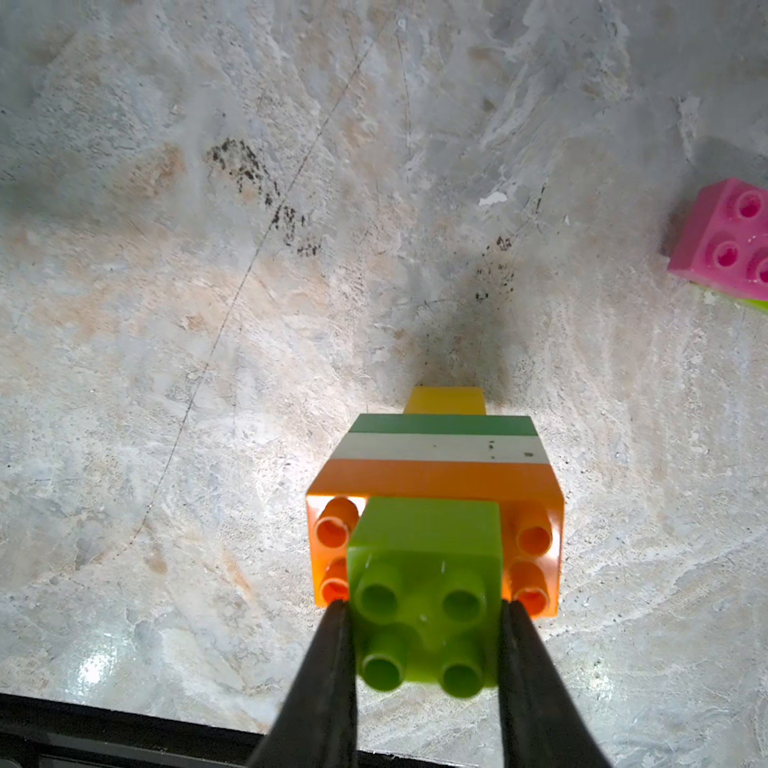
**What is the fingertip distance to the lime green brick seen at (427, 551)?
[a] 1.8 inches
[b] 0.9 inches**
b

